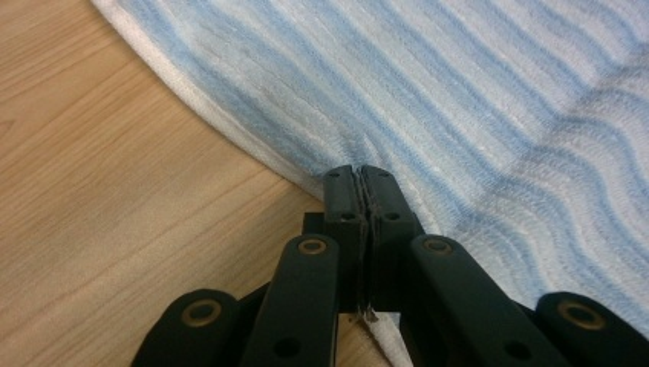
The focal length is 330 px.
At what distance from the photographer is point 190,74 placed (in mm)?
124

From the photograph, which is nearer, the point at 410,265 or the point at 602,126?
the point at 410,265

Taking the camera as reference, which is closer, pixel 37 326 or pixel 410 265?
pixel 410 265

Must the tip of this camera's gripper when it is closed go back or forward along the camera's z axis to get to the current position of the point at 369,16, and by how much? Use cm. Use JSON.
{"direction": "forward", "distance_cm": 2.2}

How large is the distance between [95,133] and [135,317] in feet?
0.212

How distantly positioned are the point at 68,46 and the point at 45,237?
7.3 centimetres

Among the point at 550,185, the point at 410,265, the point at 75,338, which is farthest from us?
the point at 550,185

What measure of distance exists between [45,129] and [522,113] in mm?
176

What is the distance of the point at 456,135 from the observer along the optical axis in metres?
0.123

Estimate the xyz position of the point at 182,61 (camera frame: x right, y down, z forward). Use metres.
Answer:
(-0.054, -0.046, 0.125)

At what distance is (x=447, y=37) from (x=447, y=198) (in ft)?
0.236

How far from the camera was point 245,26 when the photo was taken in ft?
0.388

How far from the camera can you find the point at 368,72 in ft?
0.383

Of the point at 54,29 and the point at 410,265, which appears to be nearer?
the point at 410,265

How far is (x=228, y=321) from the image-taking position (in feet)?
0.183

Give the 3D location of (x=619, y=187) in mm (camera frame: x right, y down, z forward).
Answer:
(110, 1, 123)

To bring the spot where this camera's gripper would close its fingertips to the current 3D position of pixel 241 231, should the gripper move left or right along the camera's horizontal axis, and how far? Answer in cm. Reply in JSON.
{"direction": "left", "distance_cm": 3.7}

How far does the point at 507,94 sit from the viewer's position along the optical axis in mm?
131

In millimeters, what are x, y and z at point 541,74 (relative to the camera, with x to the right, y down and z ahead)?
(89, -45, 136)

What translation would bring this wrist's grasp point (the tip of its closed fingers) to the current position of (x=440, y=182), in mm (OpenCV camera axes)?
(30, -8, 1)

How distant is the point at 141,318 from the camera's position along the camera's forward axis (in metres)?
0.101

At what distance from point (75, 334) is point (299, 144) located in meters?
0.087

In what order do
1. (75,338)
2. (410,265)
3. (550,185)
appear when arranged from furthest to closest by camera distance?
(550,185), (75,338), (410,265)

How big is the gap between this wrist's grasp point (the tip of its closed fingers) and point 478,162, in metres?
0.050

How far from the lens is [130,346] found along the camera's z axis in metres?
0.098

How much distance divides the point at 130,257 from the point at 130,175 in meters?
0.028

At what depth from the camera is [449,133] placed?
124 mm
